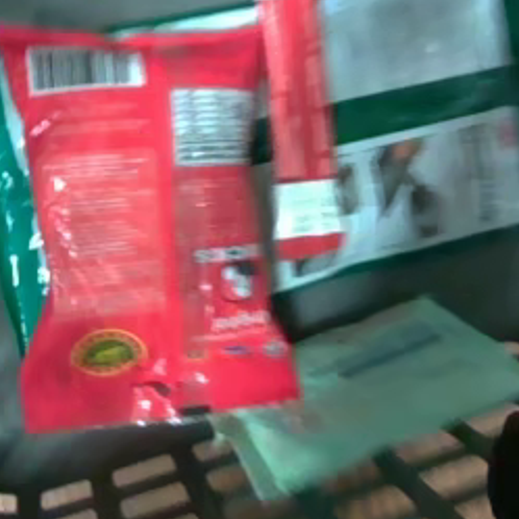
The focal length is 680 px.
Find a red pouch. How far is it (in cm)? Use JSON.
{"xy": [159, 347], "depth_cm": 27.0}
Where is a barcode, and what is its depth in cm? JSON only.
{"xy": [67, 69], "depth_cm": 25.9}
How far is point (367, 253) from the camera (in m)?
0.33
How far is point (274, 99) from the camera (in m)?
0.30
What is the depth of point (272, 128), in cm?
30.2
